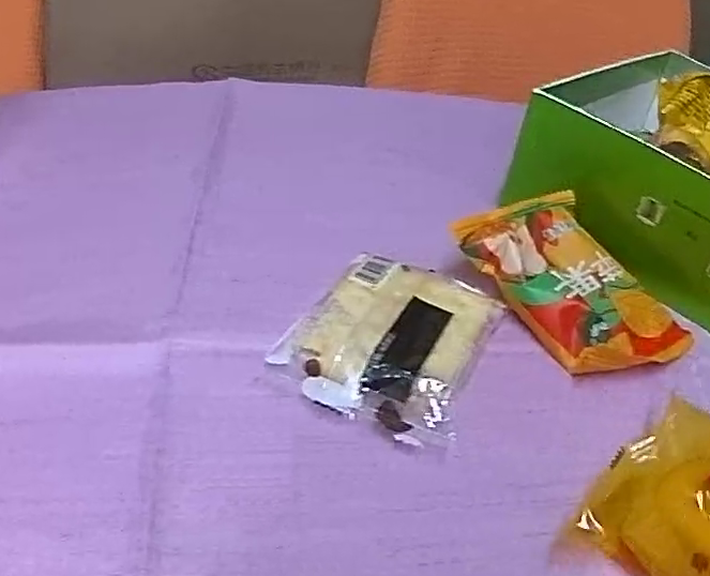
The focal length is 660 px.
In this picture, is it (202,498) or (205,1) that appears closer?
(202,498)

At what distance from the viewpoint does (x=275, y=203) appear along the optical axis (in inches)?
12.36

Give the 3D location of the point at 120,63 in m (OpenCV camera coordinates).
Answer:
(-0.288, -0.272, 0.725)

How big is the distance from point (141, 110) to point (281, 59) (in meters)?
0.411

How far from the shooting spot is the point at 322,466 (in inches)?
7.86

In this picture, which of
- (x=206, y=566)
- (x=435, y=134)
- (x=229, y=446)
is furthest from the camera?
(x=435, y=134)

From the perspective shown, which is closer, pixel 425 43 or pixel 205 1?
pixel 425 43

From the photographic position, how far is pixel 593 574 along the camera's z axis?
0.569 ft

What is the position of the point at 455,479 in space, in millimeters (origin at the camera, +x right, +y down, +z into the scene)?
(31, 60, 200)

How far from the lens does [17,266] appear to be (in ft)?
0.871

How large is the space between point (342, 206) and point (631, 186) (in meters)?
0.134

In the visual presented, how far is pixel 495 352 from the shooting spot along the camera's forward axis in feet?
0.813

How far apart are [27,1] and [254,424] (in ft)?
2.350

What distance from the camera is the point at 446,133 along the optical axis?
0.395m

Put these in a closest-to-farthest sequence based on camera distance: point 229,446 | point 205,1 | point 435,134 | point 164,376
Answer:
point 229,446
point 164,376
point 435,134
point 205,1

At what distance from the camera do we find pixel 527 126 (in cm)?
29.8

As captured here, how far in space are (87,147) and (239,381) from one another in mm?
204

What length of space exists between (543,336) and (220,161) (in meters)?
0.193

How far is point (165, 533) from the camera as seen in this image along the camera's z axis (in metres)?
0.176

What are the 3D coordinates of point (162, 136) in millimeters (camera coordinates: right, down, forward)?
(-112, -88, 361)

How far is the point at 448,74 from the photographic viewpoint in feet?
2.177

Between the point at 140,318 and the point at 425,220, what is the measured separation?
0.142 m

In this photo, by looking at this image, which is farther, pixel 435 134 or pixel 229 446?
pixel 435 134
